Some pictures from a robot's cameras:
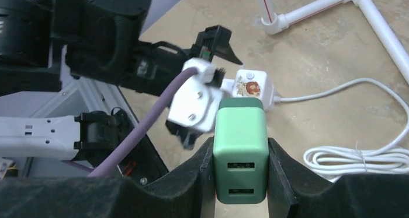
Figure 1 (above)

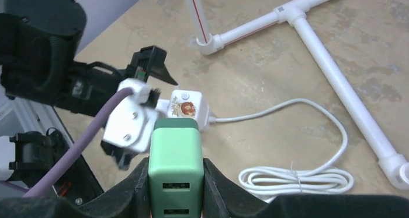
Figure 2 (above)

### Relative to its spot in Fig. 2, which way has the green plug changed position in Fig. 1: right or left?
Right.

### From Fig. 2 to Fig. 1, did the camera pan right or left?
Left.

